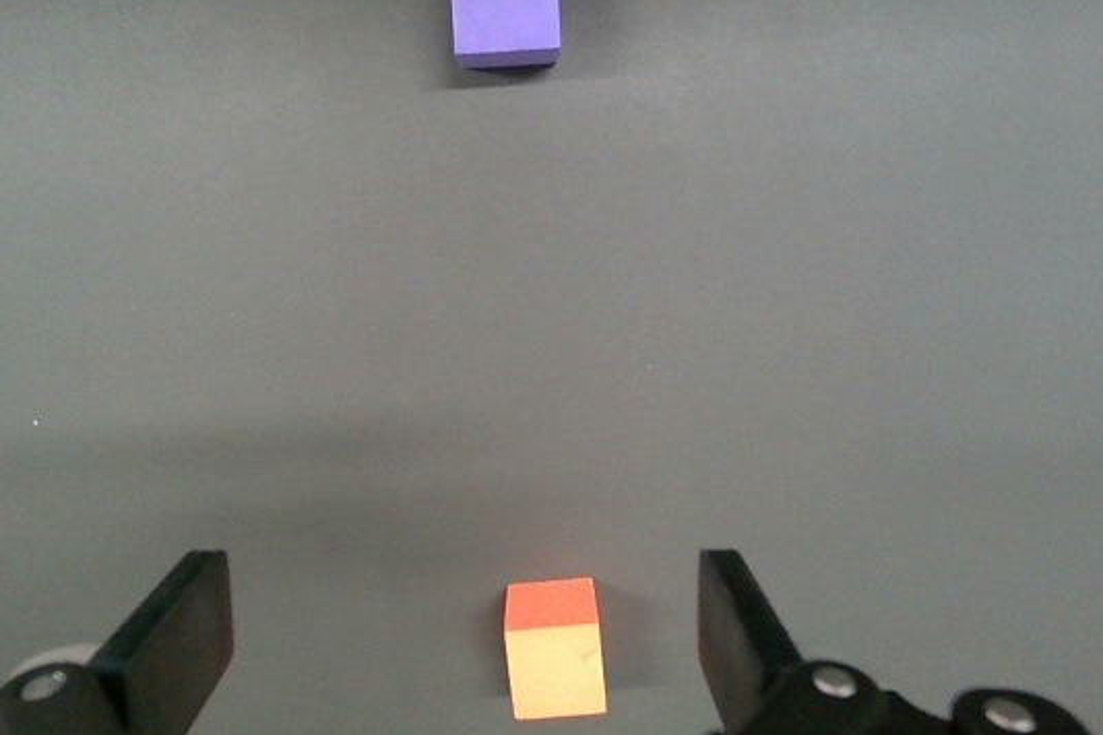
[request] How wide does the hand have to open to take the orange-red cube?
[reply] About 6.2 centimetres
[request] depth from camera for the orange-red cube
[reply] About 50.8 centimetres
